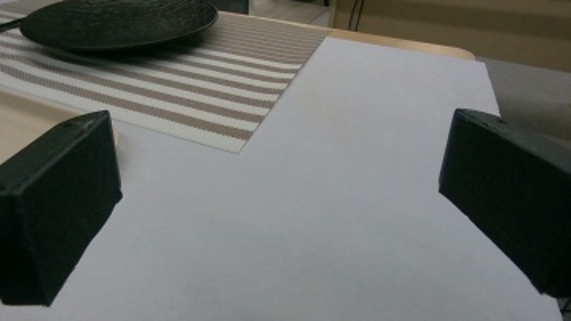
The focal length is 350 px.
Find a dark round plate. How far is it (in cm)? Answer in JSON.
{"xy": [117, 21], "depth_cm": 40.9}
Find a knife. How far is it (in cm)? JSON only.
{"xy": [2, 27], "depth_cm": 40.5}
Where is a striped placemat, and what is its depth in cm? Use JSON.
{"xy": [195, 88], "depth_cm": 29.2}
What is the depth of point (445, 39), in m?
1.38
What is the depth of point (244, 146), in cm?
22.9
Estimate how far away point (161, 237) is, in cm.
16.7
